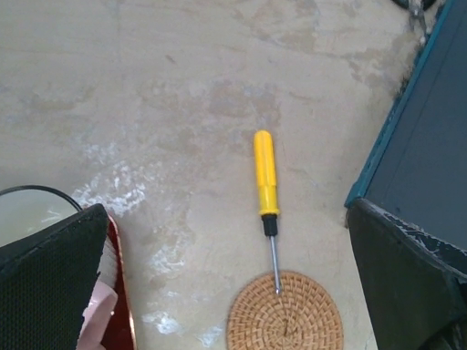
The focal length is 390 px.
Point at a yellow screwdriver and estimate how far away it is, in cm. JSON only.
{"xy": [263, 138], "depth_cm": 37.1}
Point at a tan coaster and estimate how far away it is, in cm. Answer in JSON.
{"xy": [286, 324], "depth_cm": 32.5}
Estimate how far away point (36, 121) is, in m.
0.374
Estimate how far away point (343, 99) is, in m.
0.411
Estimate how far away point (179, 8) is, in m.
0.436
